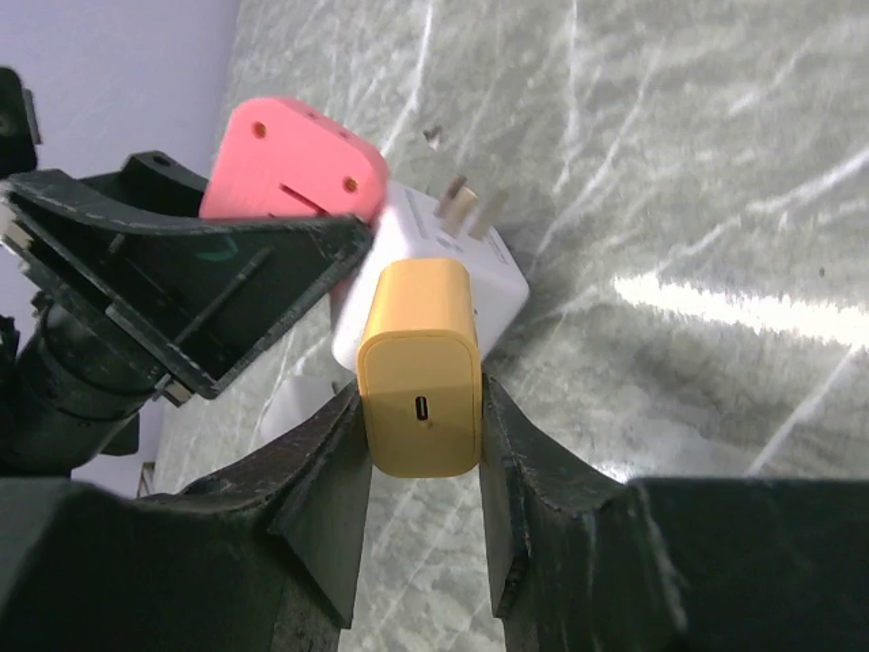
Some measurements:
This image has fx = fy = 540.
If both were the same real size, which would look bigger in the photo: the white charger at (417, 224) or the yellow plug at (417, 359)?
the yellow plug
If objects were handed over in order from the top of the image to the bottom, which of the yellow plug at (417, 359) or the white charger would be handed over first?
the white charger
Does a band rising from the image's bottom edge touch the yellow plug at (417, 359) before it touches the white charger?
yes
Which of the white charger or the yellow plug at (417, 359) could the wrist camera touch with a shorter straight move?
the yellow plug
